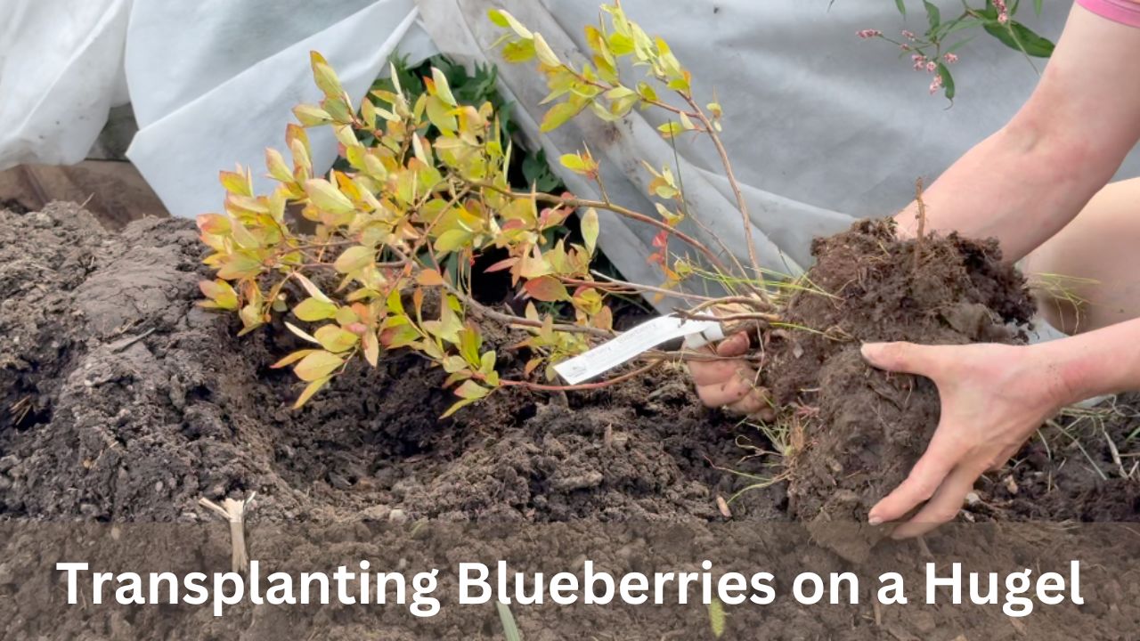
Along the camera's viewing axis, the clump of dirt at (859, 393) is 113 cm out.
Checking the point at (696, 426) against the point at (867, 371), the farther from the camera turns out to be the point at (696, 426).
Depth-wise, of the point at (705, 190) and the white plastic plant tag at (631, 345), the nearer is the white plastic plant tag at (631, 345).
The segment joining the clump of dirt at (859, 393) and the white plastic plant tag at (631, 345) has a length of 17 cm.
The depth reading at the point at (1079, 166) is 127 cm.
